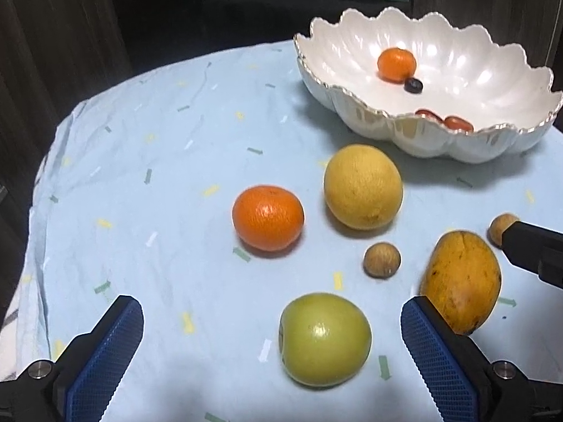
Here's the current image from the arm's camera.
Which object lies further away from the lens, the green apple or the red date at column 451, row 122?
red date
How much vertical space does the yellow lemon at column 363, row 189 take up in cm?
4.9
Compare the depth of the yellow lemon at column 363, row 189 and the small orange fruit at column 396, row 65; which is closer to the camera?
yellow lemon
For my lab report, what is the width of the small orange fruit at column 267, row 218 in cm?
4.6
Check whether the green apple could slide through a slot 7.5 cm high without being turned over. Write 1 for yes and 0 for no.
1
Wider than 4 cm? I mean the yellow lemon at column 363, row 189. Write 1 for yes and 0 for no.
1
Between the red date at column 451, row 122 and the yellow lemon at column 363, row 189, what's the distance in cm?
15.1
